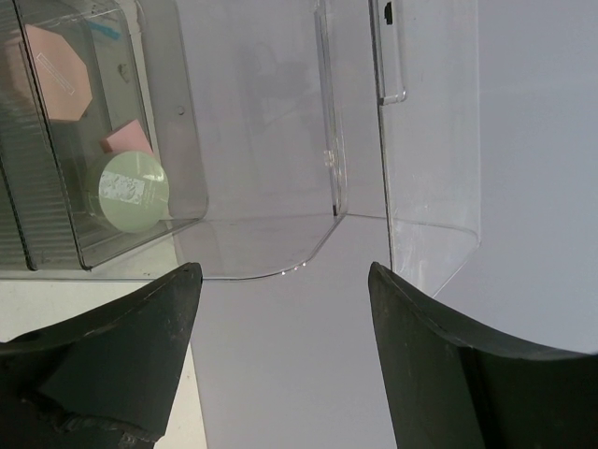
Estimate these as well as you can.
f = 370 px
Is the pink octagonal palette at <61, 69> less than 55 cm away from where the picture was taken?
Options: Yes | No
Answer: Yes
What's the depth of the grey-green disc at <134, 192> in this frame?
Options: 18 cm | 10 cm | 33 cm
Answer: 33 cm
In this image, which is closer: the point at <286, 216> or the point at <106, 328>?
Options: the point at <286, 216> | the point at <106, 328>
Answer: the point at <106, 328>
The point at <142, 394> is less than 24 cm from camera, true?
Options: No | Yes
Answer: Yes
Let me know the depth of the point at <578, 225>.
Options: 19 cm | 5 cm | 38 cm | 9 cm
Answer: 38 cm
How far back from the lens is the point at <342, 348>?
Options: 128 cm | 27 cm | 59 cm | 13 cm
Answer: 59 cm
